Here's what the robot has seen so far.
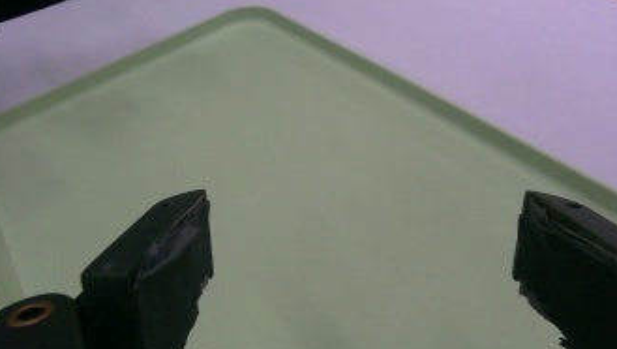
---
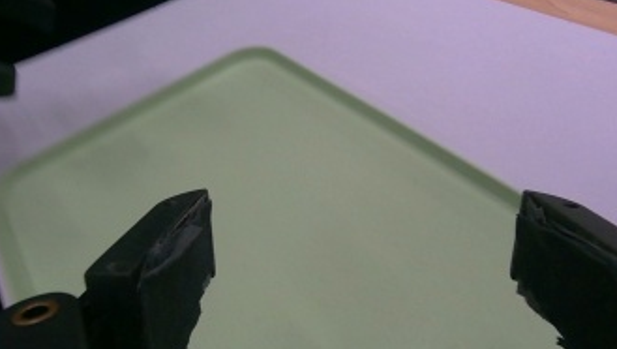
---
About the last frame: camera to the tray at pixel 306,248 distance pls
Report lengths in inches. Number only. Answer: 10.0
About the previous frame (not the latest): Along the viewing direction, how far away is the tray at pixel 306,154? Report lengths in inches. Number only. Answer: 10.3
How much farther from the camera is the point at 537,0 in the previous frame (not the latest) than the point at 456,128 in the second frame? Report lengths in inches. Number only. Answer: 2.1
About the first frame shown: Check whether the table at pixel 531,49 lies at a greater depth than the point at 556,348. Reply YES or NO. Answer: YES
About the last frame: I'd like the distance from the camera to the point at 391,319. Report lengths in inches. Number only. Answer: 8.4
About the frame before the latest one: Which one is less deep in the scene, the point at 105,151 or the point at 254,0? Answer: point at 105,151
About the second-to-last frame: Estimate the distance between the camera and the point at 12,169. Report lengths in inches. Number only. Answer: 11.2
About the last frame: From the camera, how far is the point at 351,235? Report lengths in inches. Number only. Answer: 10.0
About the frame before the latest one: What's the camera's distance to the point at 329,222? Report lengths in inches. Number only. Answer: 8.9
